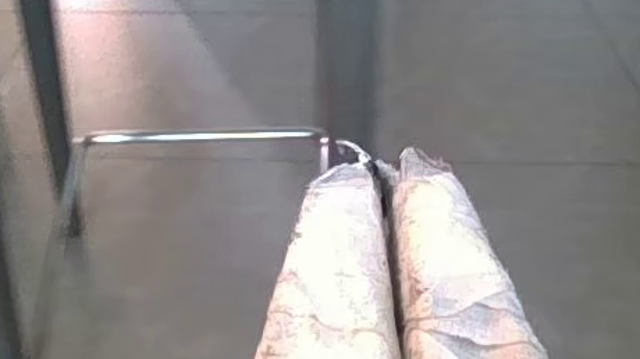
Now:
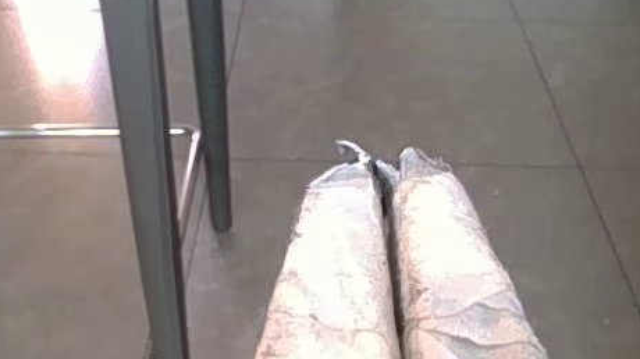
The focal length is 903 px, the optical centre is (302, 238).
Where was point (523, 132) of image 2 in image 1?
[621, 131]
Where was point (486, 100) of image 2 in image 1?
[578, 99]
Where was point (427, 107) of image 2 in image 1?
[520, 106]
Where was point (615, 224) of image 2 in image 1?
out of view
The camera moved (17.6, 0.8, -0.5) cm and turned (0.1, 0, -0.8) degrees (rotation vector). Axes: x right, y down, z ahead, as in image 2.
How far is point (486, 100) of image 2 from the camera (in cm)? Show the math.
Match in image 1: (578, 99)
Lens distortion: small
Corrected for the turn = (578, 99) rotated by (-0.1, 0, 0.8) degrees = (580, 104)
Parallax in x = 580 − 486 = 94 px
Pixels from centre = 580 − 302 = 278 px
Depth = (focal length × move right − pixels from centre × move ahead) / parallax = (903 × 17.6 − 278 × (-0.5)) / 94 = (15892.8 − (-139)) / 94 = 16031.8 / 94 = 170.6 cm
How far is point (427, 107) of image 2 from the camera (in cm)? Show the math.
Match in image 1: (520, 106)
Lens distortion: small
Corrected for the turn = (520, 106) rotated by (-0.1, 0, 0.8) degrees = (522, 111)
Parallax in x = 522 − 427 = 95 px
Pixels from centre = 522 − 302 = 220 px
Depth = (focal length × move right − pixels from centre × move ahead) / parallax = (903 × 17.6 − 220 × (-0.5)) / 95 = (15892.8 − (-110)) / 95 = 16002.8 / 95 = 168.5 cm
